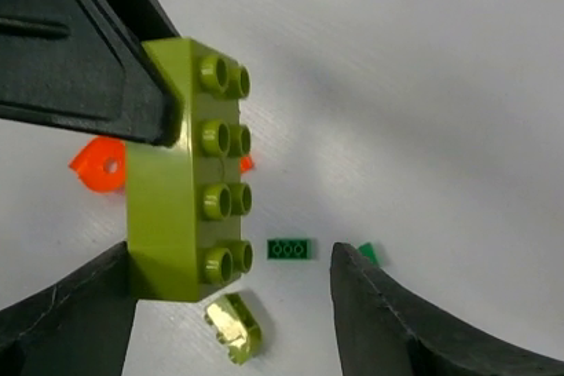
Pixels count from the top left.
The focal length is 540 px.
<question>Give me the range from the camera to the lime green brick at x=190, y=200.</question>
<answer>129 mm.</answer>
